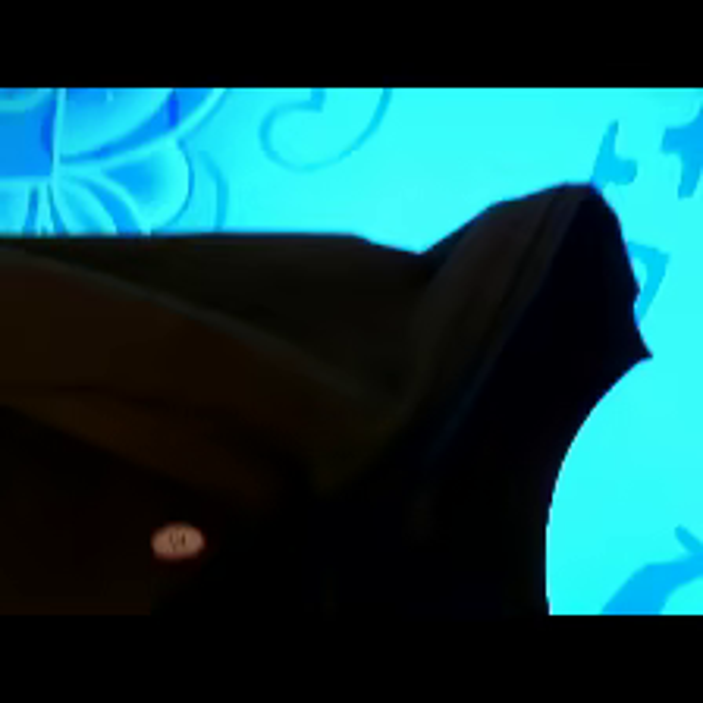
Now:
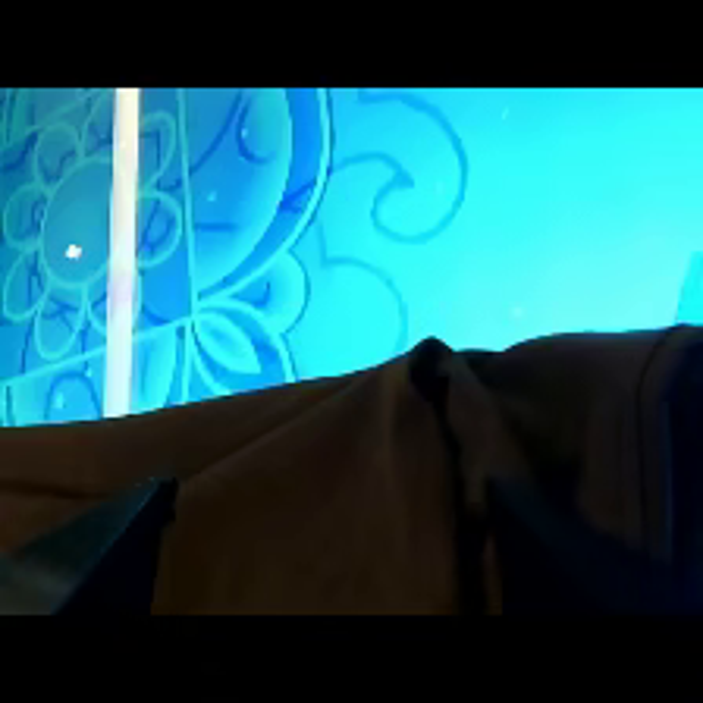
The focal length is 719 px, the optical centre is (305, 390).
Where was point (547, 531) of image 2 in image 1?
on the gripper
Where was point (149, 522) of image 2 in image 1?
on the gripper
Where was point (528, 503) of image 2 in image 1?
on the gripper
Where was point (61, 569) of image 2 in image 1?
on the gripper
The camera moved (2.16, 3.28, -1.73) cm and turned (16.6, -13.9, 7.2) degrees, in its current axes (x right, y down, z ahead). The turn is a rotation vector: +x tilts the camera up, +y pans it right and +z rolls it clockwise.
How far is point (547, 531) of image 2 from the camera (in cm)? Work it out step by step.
In image 1: it moves with the camera, so can't triangulate
Depth by eye ≈ 13.1 cm
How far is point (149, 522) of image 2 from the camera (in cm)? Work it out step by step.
In image 1: it moves with the camera, so can't triangulate
Depth by eye ≈ 15.0 cm
